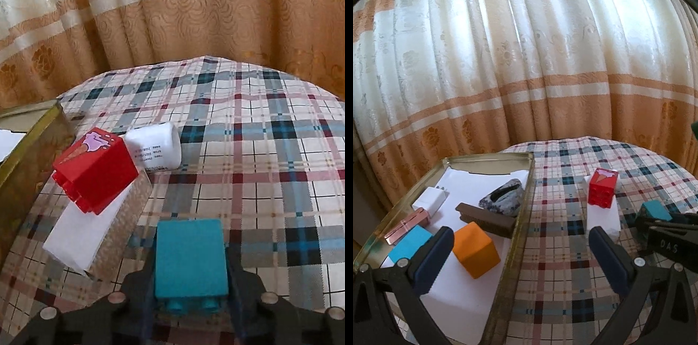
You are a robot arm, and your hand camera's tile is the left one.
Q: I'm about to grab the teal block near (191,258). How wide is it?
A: I'd put it at 3.2 centimetres.
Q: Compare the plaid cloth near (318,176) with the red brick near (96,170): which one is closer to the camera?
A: Pretty sure it's the red brick.
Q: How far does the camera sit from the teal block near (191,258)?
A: It's about 10.0 centimetres away.
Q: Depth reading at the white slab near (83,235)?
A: The camera is 12.4 centimetres from the white slab near (83,235).
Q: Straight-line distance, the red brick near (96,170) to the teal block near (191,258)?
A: I get 6.9 centimetres.
